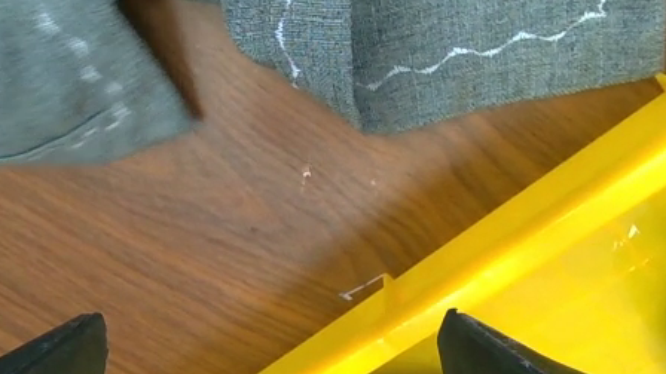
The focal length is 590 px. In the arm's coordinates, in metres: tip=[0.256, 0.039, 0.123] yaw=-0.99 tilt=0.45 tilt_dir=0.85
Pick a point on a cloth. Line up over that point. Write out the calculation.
Cloth: pixel (415, 6)
Where the gripper would land: (308, 178)
Offset right in the picture ≈ 0.039 m
Offset up in the picture ≈ 0.069 m
Picture right, in the arm's axes = (cos(yaw), sin(yaw)) = (cos(-0.99), sin(-0.99)) = (0.549, -0.836)
Picture up, in the arm's axes = (-sin(yaw), cos(yaw)) = (0.836, 0.549)
Move = offset right × picture right + offset up × picture up = 0.039 × (0.549, -0.836) + 0.069 × (0.836, 0.549) = (0.079, 0.005) m
New position = tip + move = (0.256, 0.039) + (0.079, 0.005) = (0.335, 0.044) m
Length of the move = √(0.079² + 0.005²) = 0.079 m
Lined up to begin with (within 0.02 m)? 0.079 ≥ 0.02, so no
